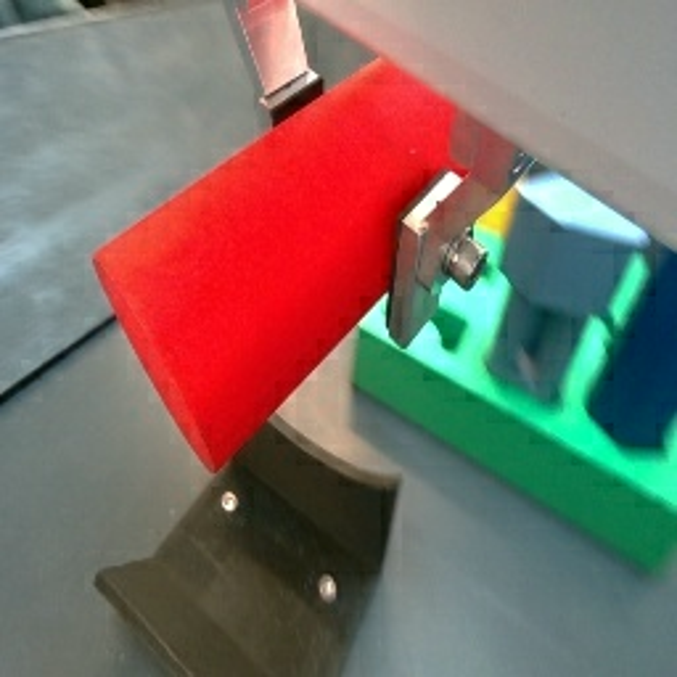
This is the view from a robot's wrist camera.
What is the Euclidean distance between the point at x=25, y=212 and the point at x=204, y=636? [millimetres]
About 304 mm.
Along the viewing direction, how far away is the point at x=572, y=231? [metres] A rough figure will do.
It's roughly 0.21 m from the lens.
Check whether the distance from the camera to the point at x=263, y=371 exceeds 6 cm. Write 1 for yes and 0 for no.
1
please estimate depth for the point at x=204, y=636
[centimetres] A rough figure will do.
Close to 21 cm.
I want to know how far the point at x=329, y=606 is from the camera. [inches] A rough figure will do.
It's 9 in away.
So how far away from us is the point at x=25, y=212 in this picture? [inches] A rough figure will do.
Looks like 14 in.
